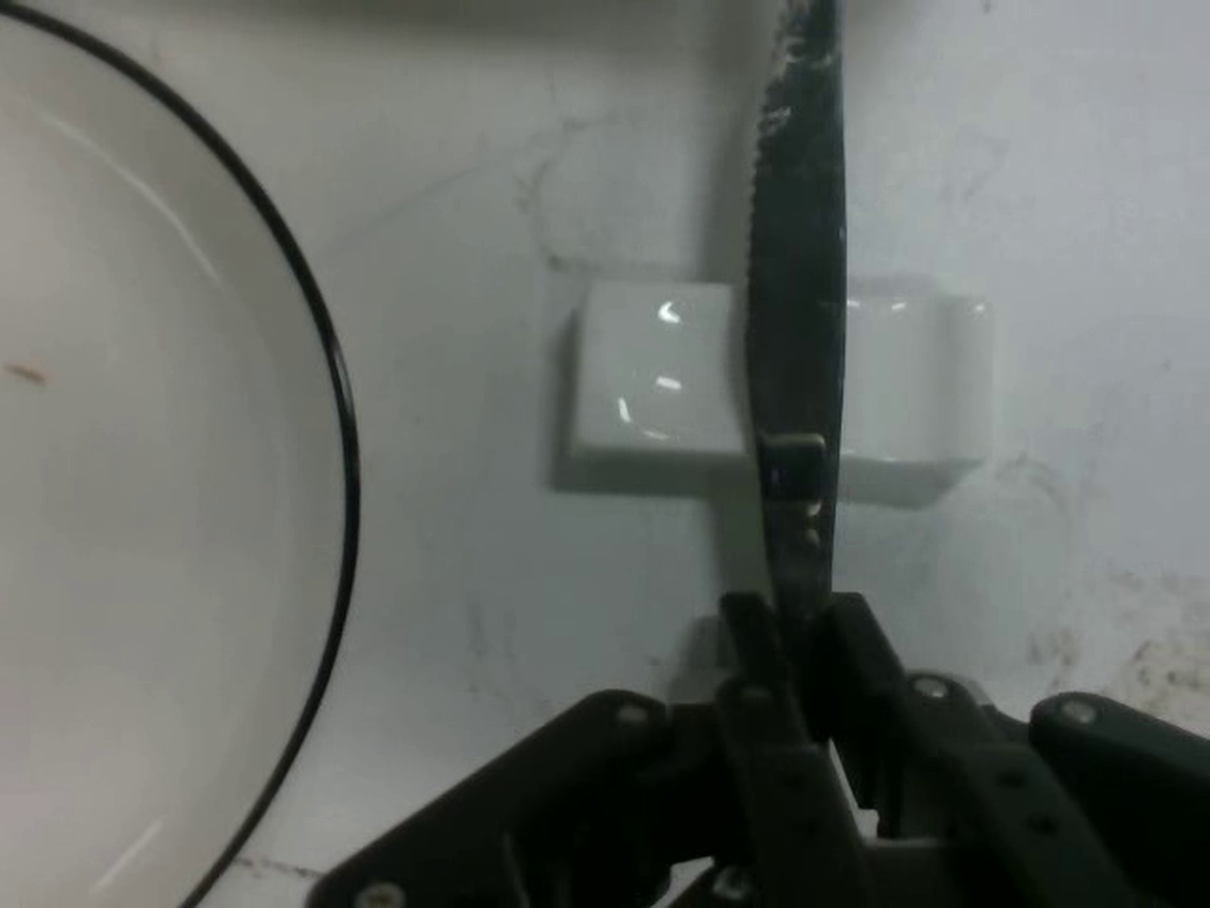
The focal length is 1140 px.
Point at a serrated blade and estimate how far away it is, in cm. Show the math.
Pixel: (796, 254)
Edge pixels: (747, 305), (845, 309)
Span in the image = √((845 − 747)² + (309 − 305)²) = 98 px
Physical span ≈ 1.6 cm
Distance = focal length × physical span ÷ span in the image = 1140 × 1.6 ÷ 98 = 18.6 cm
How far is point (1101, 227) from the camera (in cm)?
21.5
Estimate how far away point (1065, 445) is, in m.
0.210
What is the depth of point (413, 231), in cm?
21.5
